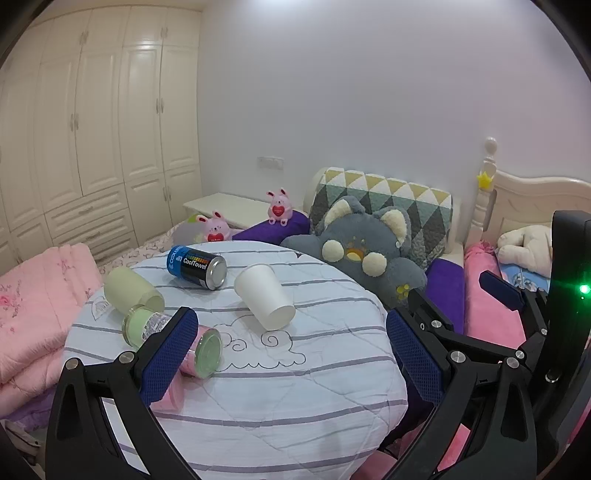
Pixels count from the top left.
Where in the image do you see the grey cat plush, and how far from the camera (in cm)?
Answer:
[365, 255], 83.9 centimetres
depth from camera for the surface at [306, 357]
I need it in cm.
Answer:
27.2 centimetres
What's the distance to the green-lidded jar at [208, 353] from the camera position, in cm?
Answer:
23.8 centimetres
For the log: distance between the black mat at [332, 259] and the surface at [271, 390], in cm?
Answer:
Not visible
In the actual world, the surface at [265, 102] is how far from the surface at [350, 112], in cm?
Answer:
63.4 centimetres
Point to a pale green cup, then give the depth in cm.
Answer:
[133, 291], 28.9 centimetres
